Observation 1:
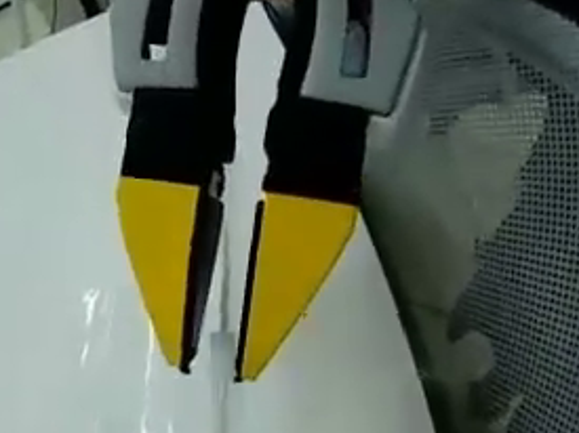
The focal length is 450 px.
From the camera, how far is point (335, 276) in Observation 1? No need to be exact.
~278 millimetres
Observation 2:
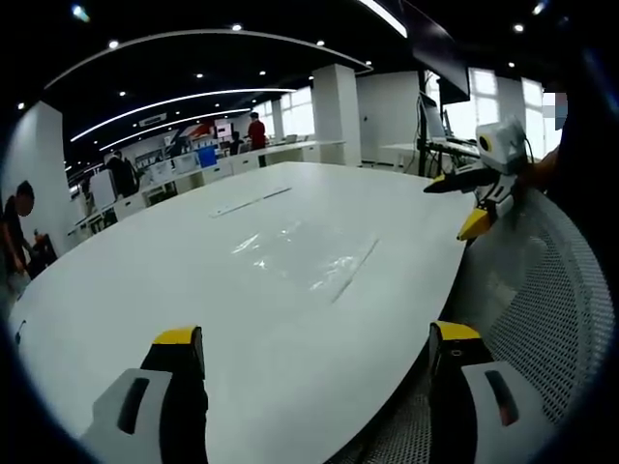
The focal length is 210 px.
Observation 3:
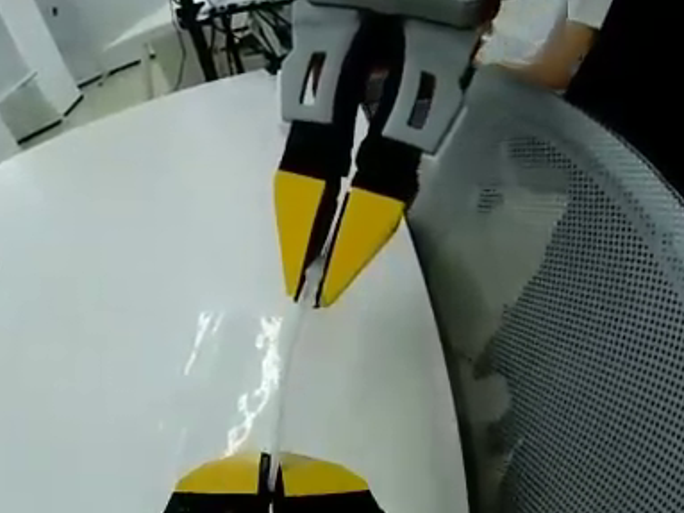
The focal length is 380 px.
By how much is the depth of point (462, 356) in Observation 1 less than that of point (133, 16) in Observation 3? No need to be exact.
2969 millimetres
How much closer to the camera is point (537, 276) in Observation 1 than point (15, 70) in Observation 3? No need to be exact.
2154 millimetres
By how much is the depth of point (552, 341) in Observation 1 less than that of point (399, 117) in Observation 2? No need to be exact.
3632 millimetres
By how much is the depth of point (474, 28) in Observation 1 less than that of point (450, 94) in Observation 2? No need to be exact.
930 millimetres
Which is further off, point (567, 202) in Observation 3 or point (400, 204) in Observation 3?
Point (567, 202) in Observation 3
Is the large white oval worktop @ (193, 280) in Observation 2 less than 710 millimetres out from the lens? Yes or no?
Yes
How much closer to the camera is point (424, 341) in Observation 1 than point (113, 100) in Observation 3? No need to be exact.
2663 millimetres
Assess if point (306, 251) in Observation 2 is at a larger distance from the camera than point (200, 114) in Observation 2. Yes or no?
No
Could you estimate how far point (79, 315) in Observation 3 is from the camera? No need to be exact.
~315 millimetres
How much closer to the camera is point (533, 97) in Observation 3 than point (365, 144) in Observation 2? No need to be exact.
4468 millimetres
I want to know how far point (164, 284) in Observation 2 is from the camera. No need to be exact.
~287 millimetres
